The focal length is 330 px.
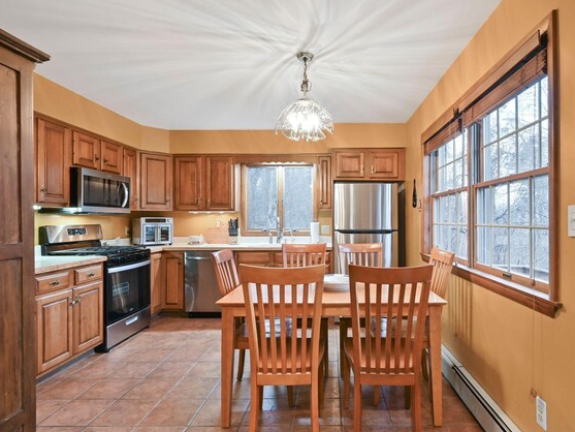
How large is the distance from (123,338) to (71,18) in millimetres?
2805

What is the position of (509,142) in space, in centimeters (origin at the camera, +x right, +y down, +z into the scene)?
(129, -43, 196)

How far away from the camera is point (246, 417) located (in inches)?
82.2

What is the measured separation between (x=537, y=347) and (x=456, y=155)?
168cm

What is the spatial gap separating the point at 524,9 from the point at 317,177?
304cm

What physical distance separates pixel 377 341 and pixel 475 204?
50.9 inches

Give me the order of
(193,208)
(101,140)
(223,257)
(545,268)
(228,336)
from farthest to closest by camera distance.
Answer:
(193,208), (101,140), (223,257), (228,336), (545,268)

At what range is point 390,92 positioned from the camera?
3274 mm

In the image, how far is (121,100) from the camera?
11.6 feet

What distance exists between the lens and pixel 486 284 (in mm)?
2014

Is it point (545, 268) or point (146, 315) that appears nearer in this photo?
point (545, 268)

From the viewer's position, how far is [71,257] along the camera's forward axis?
2913 mm

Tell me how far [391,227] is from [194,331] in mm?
2610

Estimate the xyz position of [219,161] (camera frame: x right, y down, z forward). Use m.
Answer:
(-0.93, -0.73, 4.57)

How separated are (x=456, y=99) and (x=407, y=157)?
64.9 inches

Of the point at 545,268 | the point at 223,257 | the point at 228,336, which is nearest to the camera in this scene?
the point at 545,268

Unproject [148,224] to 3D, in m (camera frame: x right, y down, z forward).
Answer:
(-1.78, 0.12, 4.28)

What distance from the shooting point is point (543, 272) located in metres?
1.64

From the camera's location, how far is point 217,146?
4.61 metres

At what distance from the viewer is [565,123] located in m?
1.37

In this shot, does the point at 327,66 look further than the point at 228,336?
Yes

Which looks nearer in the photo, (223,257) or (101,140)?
(223,257)

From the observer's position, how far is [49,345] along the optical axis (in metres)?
2.52
